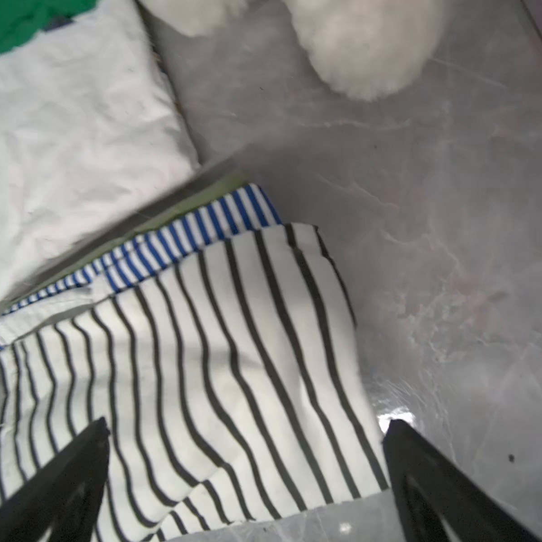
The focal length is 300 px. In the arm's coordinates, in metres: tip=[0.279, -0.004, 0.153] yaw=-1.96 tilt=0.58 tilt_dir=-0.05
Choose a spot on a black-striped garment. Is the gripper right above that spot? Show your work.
Black-striped garment: at (213, 352)
Where the gripper would land: (263, 378)
Gap right in the image ≈ -0.030 m
Gap up in the image ≈ 0.010 m
Image right, in the arm's axes = (cos(yaw), sin(yaw)) = (cos(-1.96), sin(-1.96)) = (-0.379, -0.925)
Image up, in the arm's axes = (-sin(yaw), cos(yaw)) = (0.925, -0.379)
Move = gap right · image right + gap up · image up = -0.030 · (-0.379, -0.925) + 0.010 · (0.925, -0.379) = (0.021, 0.024) m
Goal = tip + move = (0.279, -0.004) + (0.021, 0.024) = (0.300, 0.020) m
Distance to move = √(0.021² + 0.024²) = 0.032 m
Lined up (within 0.02 m)? 0.032 ≥ 0.02, so no
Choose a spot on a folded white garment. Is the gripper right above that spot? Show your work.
Folded white garment: at (49, 155)
Where the gripper would land: (263, 378)
Gap right in the image ≈ -0.181 m
Gap up in the image ≈ 0.146 m
Image right, in the arm's axes = (cos(yaw), sin(yaw)) = (cos(-1.96), sin(-1.96)) = (-0.379, -0.925)
Image up, in the arm's axes = (-sin(yaw), cos(yaw)) = (0.925, -0.379)
Move = gap right · image right + gap up · image up = -0.181 · (-0.379, -0.925) + 0.146 · (0.925, -0.379) = (0.204, 0.112) m
Goal = tip + move = (0.279, -0.004) + (0.204, 0.112) = (0.483, 0.108) m
Distance to move = √(0.204² + 0.112²) = 0.233 m
Lined up (within 0.02 m)? 0.233 ≥ 0.02, so no
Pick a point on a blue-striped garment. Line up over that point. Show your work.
Blue-striped garment: at (189, 235)
Where the gripper would land: (263, 378)
Gap right in the image ≈ -0.051 m
Gap up in the image ≈ 0.077 m
Image right, in the arm's axes = (cos(yaw), sin(yaw)) = (cos(-1.96), sin(-1.96)) = (-0.379, -0.925)
Image up, in the arm's axes = (-sin(yaw), cos(yaw)) = (0.925, -0.379)
Move = gap right · image right + gap up · image up = -0.051 · (-0.379, -0.925) + 0.077 · (0.925, -0.379) = (0.091, 0.018) m
Goal = tip + move = (0.279, -0.004) + (0.091, 0.018) = (0.370, 0.014) m
Distance to move = √(0.091² + 0.018²) = 0.093 m
Lined up already (within 0.02 m)? 0.093 ≥ 0.02, so no
